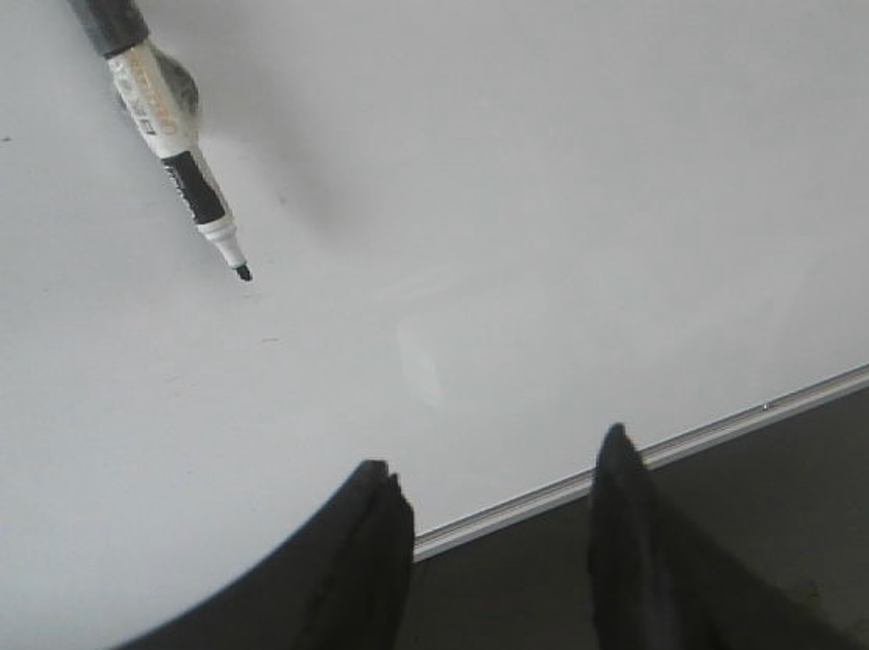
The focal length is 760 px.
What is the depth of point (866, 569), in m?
1.11
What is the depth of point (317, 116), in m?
0.32
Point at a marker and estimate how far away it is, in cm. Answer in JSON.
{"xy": [169, 133], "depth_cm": 28.5}
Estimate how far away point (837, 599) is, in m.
1.10
